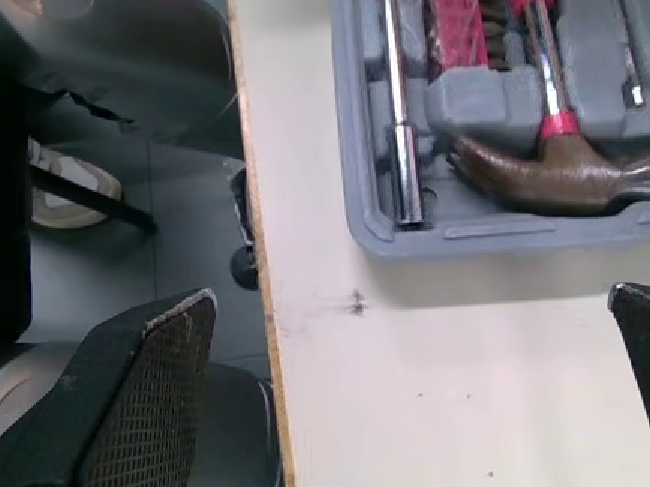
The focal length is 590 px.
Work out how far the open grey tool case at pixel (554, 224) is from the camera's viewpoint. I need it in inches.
7.0in.
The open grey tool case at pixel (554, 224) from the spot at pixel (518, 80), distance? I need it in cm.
5.3cm.
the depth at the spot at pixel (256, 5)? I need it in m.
0.229m.
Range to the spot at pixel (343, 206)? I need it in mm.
200mm.
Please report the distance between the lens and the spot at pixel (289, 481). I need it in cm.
18.1cm.
